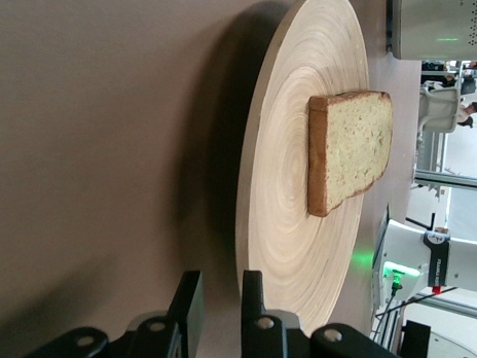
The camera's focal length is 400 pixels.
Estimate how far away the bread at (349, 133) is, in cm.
40.8
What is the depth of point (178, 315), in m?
0.127
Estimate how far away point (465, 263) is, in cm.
85.9
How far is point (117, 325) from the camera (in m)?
0.188
